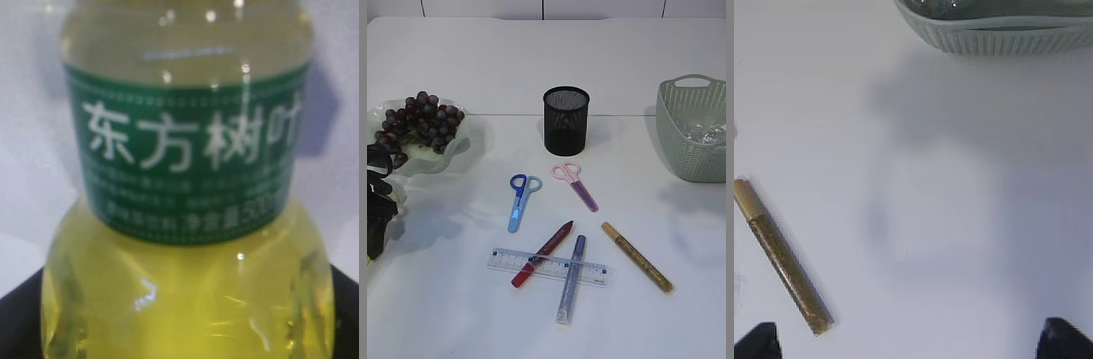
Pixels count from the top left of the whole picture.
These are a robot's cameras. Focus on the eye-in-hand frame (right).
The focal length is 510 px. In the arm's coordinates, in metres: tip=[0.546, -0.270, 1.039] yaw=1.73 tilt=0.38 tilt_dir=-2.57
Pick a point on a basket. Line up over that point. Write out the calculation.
Basket: at (1012, 30)
Going straight down, the gripper lands at: (952, 236)
Gap right in the picture ≈ 0.036 m
Gap up in the picture ≈ 0.122 m
Picture right, in the arm's axes = (cos(yaw), sin(yaw)) = (cos(1.73), sin(1.73)) = (-0.159, 0.987)
Picture up, in the arm's axes = (-sin(yaw), cos(yaw)) = (-0.987, -0.159)
Move = gap right · picture right + gap up · picture up = 0.036 · (-0.159, 0.987) + 0.122 · (-0.987, -0.159) = (-0.126, 0.016) m
Goal = tip + move = (0.546, -0.270) + (-0.126, 0.016) = (0.420, -0.254) m
Length of the move = √((-0.126)² + 0.016²) = 0.127 m
Lined up already (within 0.02 m)? 0.127 ≥ 0.02, so no
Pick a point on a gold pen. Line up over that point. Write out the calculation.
Gold pen: at (781, 256)
Going straight down, the gripper lands at: (952, 236)
Gap right in the picture ≈ -0.125 m
Gap up in the picture ≈ -0.015 m
Picture right, in the arm's axes = (cos(yaw), sin(yaw)) = (cos(1.73), sin(1.73)) = (-0.159, 0.987)
Picture up, in the arm's axes = (-sin(yaw), cos(yaw)) = (-0.987, -0.159)
Move = gap right · picture right + gap up · picture up = -0.125 · (-0.159, 0.987) + (-0.015) · (-0.987, -0.159) = (0.035, -0.121) m
Goal = tip + move = (0.546, -0.270) + (0.035, -0.121) = (0.581, -0.391) m
Length of the move = √(0.035² + (-0.121)²) = 0.126 m
Lined up already (within 0.02 m)? 0.126 ≥ 0.02, so no
